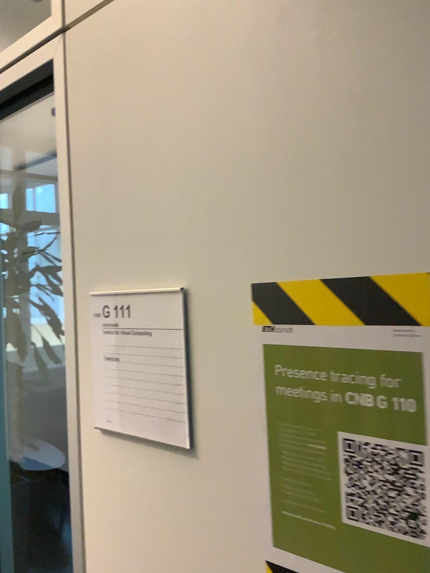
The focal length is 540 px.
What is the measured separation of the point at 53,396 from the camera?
280 centimetres

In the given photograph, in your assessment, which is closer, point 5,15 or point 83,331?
point 83,331

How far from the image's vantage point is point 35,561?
11.5 feet

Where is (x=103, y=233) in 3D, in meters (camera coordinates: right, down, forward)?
(-0.17, -0.08, 0.83)

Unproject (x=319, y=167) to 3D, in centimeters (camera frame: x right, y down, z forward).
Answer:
(11, -13, 57)

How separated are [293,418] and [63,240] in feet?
1.73

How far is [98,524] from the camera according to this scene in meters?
0.87

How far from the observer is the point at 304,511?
1.94ft

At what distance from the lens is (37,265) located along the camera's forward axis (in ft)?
9.39

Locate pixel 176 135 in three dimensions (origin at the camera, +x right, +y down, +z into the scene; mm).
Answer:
(-52, -202, 712)

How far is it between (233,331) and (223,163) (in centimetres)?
21

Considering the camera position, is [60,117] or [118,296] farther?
[60,117]

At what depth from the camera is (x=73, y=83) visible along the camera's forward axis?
882mm

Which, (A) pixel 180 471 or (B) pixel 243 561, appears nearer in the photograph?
(B) pixel 243 561

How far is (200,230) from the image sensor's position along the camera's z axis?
27.1 inches

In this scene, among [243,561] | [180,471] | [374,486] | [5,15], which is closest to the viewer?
[374,486]

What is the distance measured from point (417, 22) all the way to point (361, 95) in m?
0.08

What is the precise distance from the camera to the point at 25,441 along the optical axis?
2769mm

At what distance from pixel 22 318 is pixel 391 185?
8.68 ft

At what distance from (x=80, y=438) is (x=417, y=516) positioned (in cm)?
57

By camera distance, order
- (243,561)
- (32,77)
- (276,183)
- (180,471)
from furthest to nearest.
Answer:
(32,77)
(180,471)
(243,561)
(276,183)

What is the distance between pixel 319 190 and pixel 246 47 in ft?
0.66

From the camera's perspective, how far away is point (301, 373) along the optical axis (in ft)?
1.95
